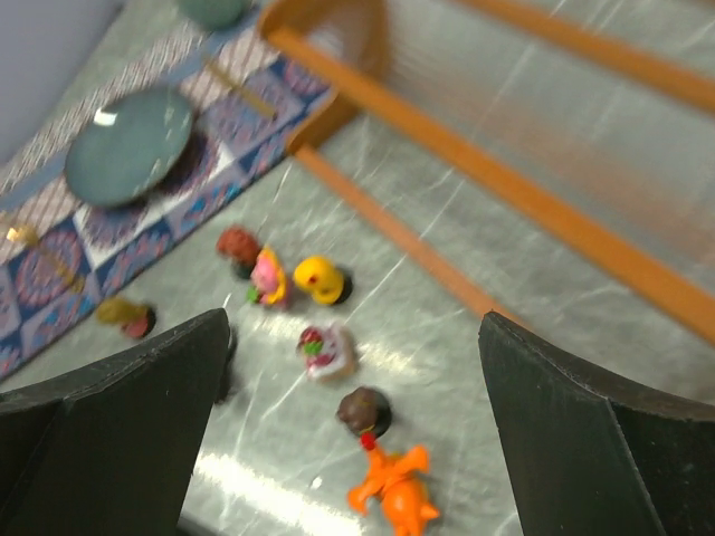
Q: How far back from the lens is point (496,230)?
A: 17.4 in
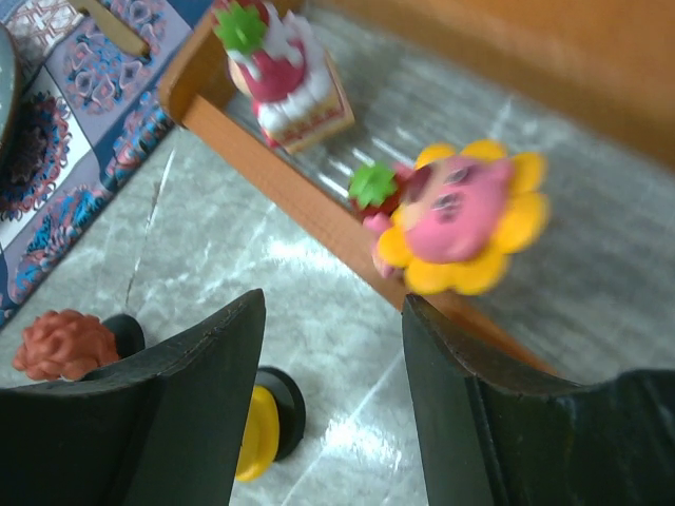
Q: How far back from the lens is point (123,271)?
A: 10.7 in
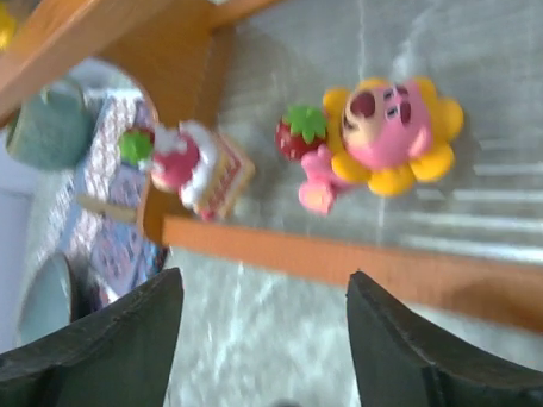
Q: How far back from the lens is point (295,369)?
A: 9.5 in
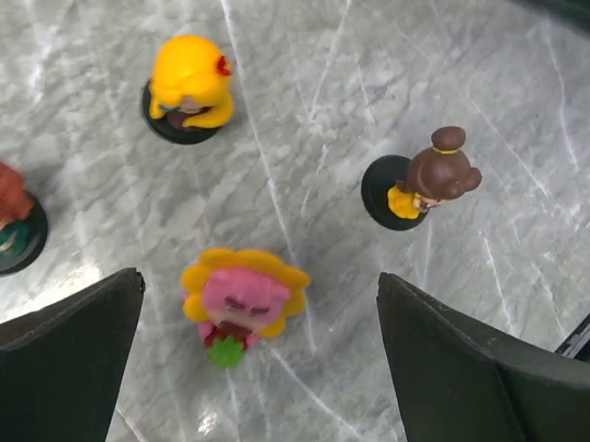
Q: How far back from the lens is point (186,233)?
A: 9.0 in
